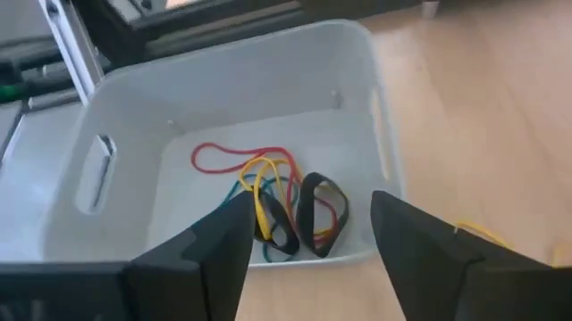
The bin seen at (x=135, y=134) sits 23.1 centimetres from the camera.
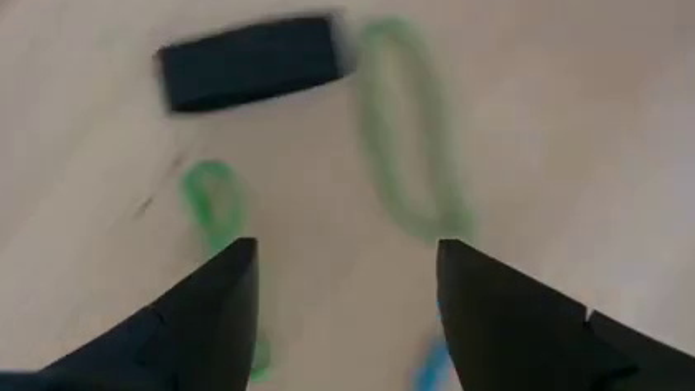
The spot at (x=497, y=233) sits 19.2 centimetres from the camera.
